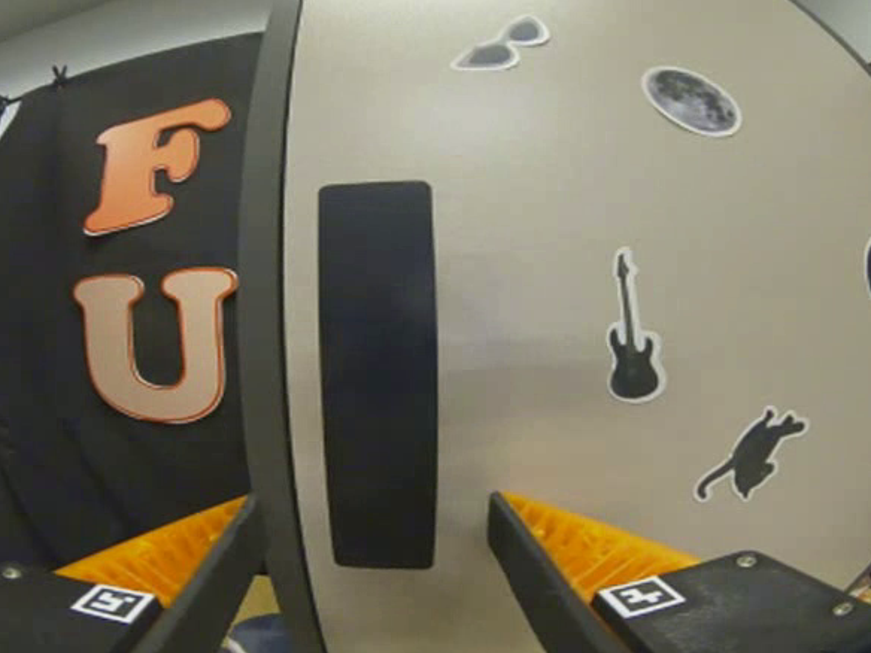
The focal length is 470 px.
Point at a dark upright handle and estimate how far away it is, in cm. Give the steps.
Pixel: (379, 368)
Edge pixels: (321, 374), (437, 374)
Span in the image = 437 - 321 = 116 px
Physical span ≈ 3.4 cm
Distance = focal length * physical span / span in the image = 470 * 3.4 / 116 = 13.8 cm
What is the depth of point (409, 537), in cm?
13.5
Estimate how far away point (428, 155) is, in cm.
13.9
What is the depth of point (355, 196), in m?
0.140
